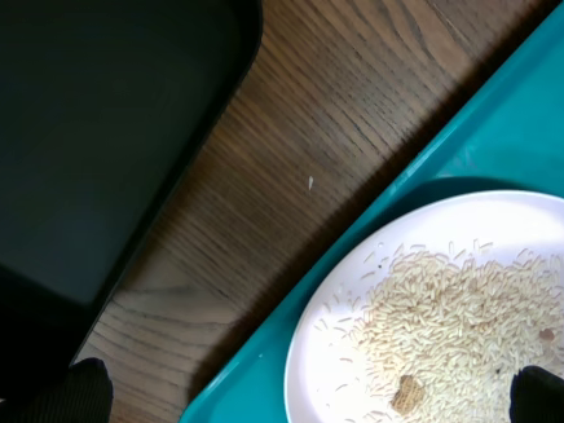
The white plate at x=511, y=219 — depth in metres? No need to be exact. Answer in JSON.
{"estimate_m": 0.19}
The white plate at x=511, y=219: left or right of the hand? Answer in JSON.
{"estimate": "right"}
